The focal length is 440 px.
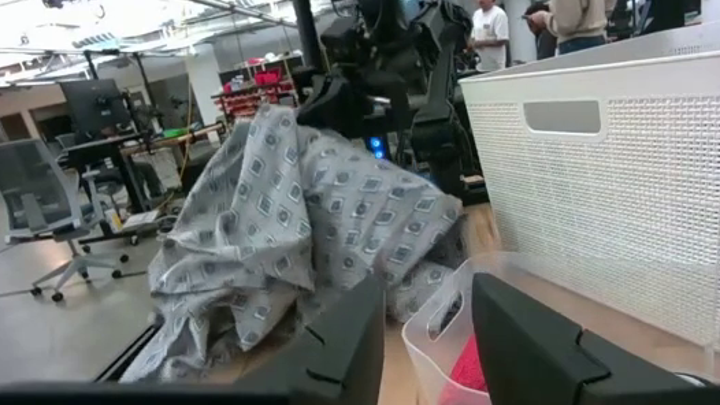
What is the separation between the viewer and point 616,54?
565 millimetres

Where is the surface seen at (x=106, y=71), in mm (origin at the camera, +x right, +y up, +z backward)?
(-3042, 1568, -5536)

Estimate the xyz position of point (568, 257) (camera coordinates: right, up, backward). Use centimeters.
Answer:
(19.2, -5.1, -39.4)

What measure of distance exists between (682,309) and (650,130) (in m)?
0.14

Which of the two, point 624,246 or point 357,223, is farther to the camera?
point 357,223

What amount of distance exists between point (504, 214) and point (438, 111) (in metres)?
0.29

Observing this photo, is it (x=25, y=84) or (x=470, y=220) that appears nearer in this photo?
(x=470, y=220)

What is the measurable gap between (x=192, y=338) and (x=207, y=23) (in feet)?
19.61

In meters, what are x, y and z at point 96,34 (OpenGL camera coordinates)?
(-3.106, 1.980, -5.459)

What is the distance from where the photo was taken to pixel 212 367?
0.44 metres

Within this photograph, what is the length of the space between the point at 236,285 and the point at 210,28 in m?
5.96

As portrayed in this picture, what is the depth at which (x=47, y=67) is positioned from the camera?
5476 mm

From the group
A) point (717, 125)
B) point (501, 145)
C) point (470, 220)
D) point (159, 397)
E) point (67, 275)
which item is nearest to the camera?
point (159, 397)

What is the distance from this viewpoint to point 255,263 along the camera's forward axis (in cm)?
41.5

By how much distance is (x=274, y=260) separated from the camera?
41.8 cm

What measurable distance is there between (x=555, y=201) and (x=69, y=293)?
4078 mm

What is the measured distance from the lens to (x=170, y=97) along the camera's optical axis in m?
5.55

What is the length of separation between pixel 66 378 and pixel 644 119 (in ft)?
9.42

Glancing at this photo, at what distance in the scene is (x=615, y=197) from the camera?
32.7 centimetres

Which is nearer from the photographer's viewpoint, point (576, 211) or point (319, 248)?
point (576, 211)

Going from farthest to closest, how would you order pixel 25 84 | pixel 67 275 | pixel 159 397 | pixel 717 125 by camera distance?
1. pixel 25 84
2. pixel 67 275
3. pixel 717 125
4. pixel 159 397

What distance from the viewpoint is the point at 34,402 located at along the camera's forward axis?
0.120 ft

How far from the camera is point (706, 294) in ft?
0.97
